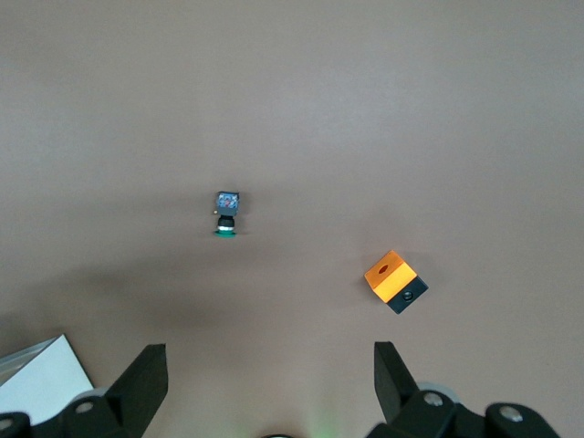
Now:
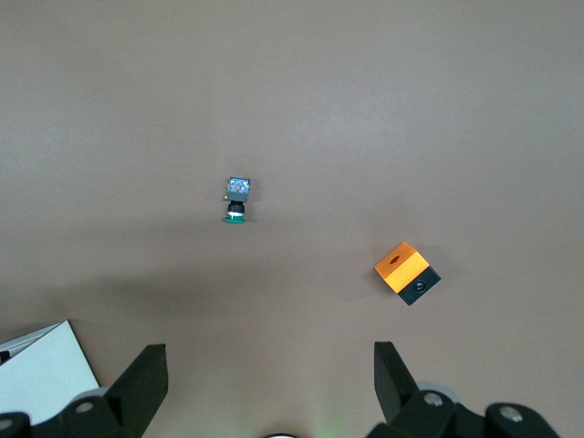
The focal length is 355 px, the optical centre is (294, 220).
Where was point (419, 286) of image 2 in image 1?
[407, 295]
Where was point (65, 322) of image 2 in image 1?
[61, 337]
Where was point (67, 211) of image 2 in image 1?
[58, 228]
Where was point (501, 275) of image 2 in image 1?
[488, 279]
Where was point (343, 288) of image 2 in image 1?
[334, 296]
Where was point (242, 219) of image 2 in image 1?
[232, 233]
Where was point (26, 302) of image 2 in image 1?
[22, 318]
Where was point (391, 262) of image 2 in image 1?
[380, 271]
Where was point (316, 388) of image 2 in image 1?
[310, 391]
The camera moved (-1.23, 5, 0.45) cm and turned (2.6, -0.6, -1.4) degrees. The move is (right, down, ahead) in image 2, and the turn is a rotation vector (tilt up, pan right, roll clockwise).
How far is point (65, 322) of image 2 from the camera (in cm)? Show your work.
Same point in image 1: (61, 337)
Lens distortion: small
Corrected for the turn = (61, 337) rotated by (-2.6, 0.6, 1.4) degrees = (60, 348)
Disparity in y = 348 − 322 = 26 px
Pixels from centre = 348 − 220 = 128 px
Depth = (focal length × move down − pixels from centre × move ahead) / disparity = (355 × 5 − 128 × 0.45) / 26 = (1775 − 57.6) / 26 = 1717.4 / 26 = 66.1 cm
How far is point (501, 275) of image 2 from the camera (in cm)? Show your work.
Same point in image 1: (488, 279)
Lens distortion: small
Corrected for the turn = (488, 279) rotated by (-2.6, 0.6, 1.4) degrees = (493, 301)
Disparity in y = 301 − 275 = 26 px
Pixels from centre = 301 − 220 = 81 px
Depth = (focal length × move down − pixels from centre × move ahead) / disparity = (355 × 5 − 81 × 0.45) / 26 = (1775 − 36.45) / 26 = 1738.55 / 26 = 66.9 cm
